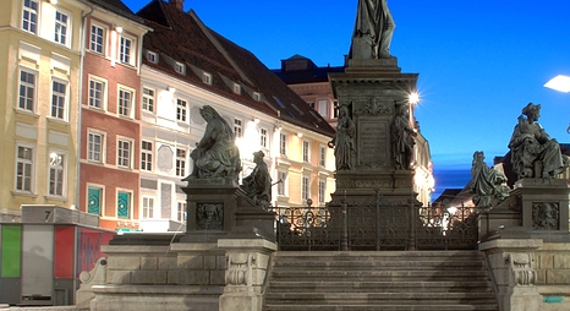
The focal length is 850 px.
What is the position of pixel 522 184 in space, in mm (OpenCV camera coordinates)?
(4866, 590, 17147)

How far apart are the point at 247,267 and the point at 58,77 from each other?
28.8 metres

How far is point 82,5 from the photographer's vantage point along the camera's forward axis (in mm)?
42644

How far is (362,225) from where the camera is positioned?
61.3ft

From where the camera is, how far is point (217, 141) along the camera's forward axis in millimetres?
17710

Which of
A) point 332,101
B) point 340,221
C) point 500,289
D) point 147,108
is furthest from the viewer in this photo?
point 332,101

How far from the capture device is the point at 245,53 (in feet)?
222

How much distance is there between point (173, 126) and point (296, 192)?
13369 millimetres

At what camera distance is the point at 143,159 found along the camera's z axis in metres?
46.2

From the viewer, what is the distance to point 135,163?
4534cm

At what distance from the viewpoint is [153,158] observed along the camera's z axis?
46.7 metres

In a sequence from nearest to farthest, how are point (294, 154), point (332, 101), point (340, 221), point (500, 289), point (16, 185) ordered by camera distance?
point (500, 289) → point (340, 221) → point (16, 185) → point (294, 154) → point (332, 101)

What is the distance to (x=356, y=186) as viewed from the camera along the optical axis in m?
19.9

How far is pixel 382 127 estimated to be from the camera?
20182mm

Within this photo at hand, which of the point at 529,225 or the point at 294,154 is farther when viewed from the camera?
the point at 294,154

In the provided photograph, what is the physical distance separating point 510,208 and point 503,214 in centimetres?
21

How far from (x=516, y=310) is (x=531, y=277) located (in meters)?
0.65

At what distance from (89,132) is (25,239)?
1787cm

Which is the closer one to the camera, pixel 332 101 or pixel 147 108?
pixel 147 108

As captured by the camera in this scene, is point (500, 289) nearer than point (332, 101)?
Yes

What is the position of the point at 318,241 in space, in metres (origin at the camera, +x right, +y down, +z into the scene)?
(0.73, 1.85, 18.40)

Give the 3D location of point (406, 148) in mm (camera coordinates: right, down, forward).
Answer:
(2850, -158, 19877)

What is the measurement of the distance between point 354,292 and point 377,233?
2851mm
